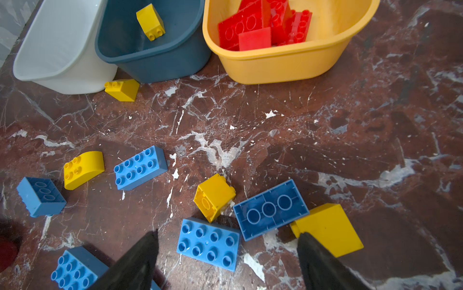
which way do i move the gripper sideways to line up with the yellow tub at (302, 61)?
right
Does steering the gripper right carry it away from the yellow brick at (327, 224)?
nope
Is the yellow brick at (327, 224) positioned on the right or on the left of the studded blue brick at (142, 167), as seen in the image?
right
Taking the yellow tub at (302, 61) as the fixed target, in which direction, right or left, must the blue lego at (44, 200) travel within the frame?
right
